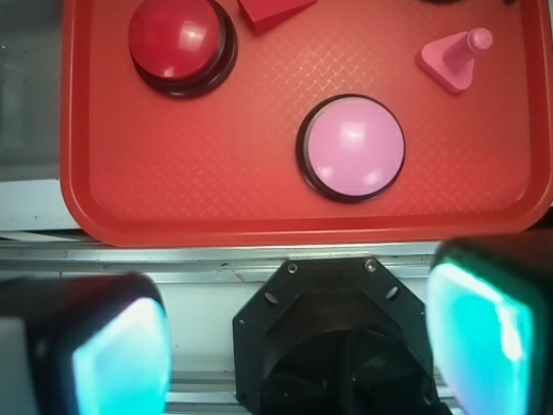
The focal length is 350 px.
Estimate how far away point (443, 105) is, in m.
0.29
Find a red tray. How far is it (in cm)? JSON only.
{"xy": [193, 196], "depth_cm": 28.1}
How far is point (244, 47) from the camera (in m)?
0.29
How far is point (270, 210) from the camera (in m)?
0.28
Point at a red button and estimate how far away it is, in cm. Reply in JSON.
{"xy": [179, 37], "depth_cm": 24.7}
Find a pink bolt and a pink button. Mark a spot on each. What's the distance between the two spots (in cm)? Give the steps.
Pink bolt: pixel (457, 60), depth ≈ 25.8 cm
Pink button: pixel (353, 147), depth ≈ 25.1 cm
Gap across the image ≈ 10.4 cm
Depth gap = 25.8 - 25.1 = 0.7 cm
Distance = √(gap across the image² + depth gap²) = √(10.4² + 0.7²) = 10.4 cm
